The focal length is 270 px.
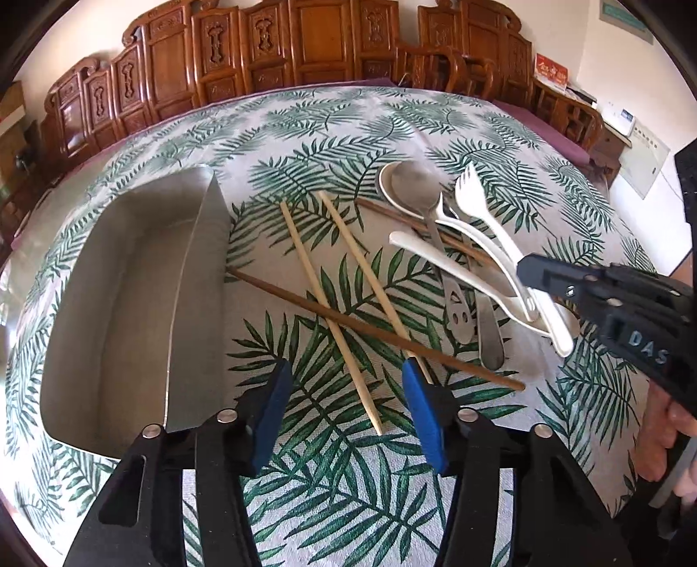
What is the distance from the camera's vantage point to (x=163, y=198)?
0.184 meters

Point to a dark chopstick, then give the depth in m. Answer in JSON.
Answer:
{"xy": [375, 329], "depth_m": 0.160}

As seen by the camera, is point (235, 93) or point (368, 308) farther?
point (235, 93)

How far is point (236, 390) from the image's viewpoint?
137 mm

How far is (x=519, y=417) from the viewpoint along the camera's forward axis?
0.126m

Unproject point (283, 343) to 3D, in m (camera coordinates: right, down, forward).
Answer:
(-0.038, 0.028, 0.154)

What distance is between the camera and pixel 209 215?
0.156m

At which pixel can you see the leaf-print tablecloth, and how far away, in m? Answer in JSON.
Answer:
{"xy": [305, 131], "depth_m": 0.319}

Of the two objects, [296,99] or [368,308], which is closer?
[368,308]

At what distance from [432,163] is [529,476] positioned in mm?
304

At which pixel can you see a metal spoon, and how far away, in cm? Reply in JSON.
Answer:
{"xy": [418, 192], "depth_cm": 21.1}

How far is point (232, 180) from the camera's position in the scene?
0.825 feet

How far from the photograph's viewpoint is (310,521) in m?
0.099

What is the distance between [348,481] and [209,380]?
0.089 m

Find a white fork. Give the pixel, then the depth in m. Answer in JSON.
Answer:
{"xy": [484, 210], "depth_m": 0.150}

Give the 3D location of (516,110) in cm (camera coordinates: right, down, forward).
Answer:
(80.5, -88.7, 85.2)

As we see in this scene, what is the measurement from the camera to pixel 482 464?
0.175 feet

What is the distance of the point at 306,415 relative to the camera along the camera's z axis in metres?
0.132

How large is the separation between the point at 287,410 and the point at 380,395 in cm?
5.1

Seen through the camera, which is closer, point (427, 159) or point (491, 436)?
point (491, 436)

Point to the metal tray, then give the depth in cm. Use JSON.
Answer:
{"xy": [131, 297], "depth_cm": 16.9}

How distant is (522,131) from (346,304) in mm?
566
